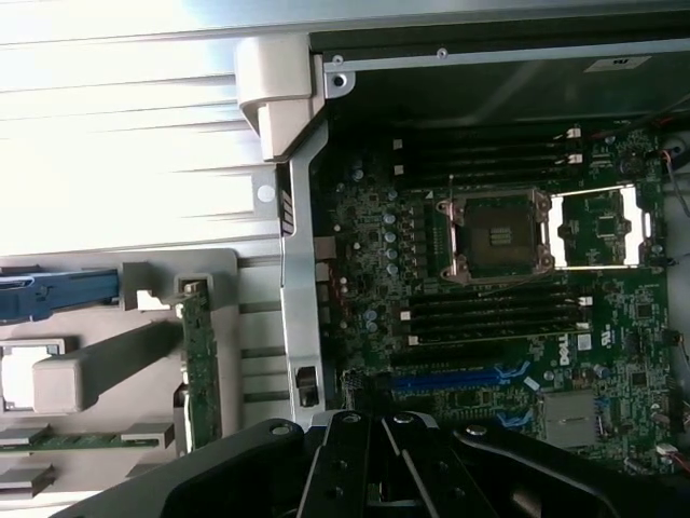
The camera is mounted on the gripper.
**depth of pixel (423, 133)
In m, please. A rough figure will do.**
0.34 meters

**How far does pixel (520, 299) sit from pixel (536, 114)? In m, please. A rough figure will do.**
0.15 meters

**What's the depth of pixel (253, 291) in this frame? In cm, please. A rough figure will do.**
37 centimeters

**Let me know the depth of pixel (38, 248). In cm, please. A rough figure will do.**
37 centimeters

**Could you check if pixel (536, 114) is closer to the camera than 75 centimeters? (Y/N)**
Y

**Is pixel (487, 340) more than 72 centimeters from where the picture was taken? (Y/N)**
N

